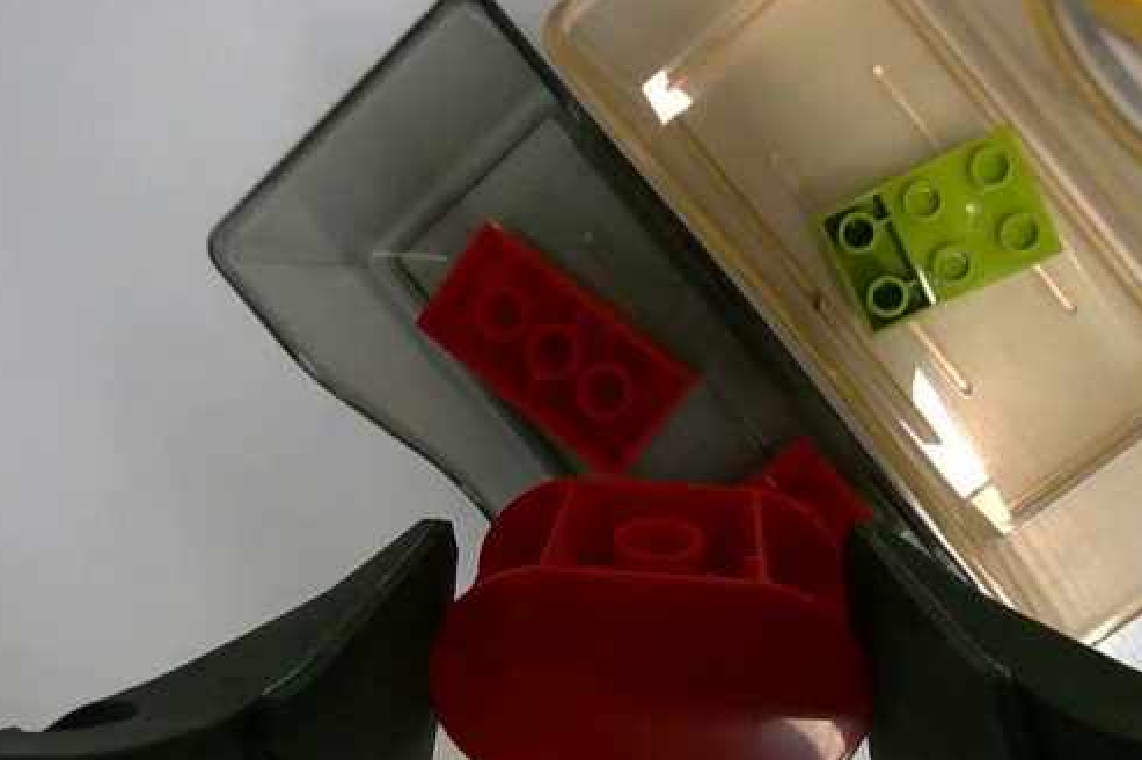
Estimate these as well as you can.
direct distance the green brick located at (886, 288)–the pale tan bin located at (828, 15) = 7 cm
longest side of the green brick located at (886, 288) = 3 cm
